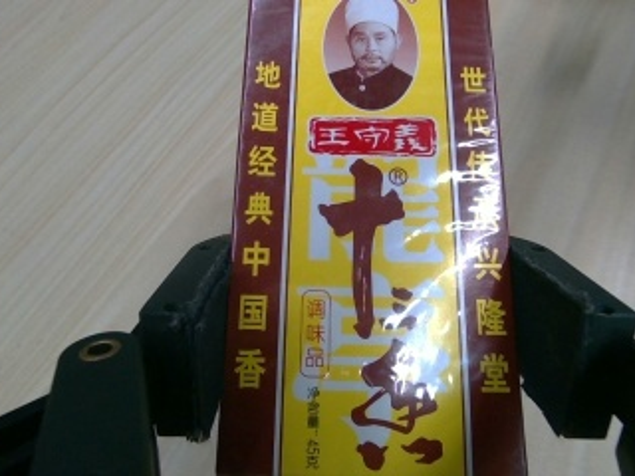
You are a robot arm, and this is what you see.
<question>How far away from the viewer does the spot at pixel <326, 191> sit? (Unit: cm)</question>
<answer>About 8.1 centimeters</answer>
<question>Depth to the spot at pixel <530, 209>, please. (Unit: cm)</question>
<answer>About 18.2 centimeters</answer>
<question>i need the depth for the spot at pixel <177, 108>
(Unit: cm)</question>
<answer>About 22.6 centimeters</answer>
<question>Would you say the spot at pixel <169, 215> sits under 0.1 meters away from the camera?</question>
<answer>No</answer>
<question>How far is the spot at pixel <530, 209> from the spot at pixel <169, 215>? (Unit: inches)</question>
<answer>About 6.3 inches</answer>
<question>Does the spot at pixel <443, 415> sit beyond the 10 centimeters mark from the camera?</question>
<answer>No</answer>
